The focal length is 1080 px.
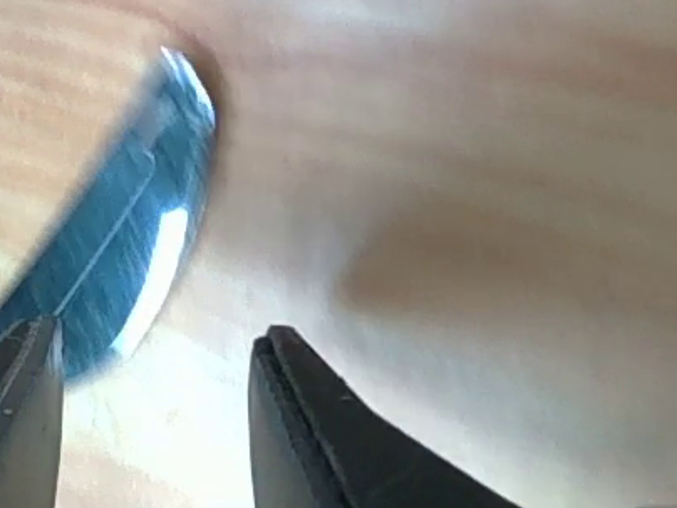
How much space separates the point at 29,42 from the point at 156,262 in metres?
0.039

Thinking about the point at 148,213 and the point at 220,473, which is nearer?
the point at 148,213

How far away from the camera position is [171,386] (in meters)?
0.184

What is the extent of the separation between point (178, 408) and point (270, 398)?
0.248 ft

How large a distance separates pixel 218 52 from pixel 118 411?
83mm

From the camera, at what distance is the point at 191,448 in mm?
190

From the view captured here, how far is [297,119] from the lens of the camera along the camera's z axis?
140 millimetres

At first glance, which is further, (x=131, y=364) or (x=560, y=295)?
(x=131, y=364)

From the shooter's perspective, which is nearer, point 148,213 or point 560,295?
point 560,295

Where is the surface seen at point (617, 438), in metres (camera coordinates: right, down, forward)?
(0.033, 0.022, 0.139)

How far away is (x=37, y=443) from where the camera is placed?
10.4cm

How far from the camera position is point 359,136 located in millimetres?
136

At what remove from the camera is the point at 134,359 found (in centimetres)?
18.7

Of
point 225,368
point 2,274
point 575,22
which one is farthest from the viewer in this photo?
point 2,274

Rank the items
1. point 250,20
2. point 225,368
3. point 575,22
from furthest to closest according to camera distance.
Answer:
point 225,368
point 250,20
point 575,22

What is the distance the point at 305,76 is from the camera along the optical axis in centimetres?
13.6

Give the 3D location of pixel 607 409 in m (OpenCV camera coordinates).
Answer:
(0.032, 0.019, 0.138)

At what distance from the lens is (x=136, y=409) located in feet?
0.634

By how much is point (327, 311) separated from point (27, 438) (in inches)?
2.49

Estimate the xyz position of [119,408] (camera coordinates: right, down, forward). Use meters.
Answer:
(-0.040, 0.028, 0.197)

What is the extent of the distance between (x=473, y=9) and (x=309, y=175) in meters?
0.034

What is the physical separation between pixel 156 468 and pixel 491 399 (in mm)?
78

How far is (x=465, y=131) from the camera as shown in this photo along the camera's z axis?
0.420 ft
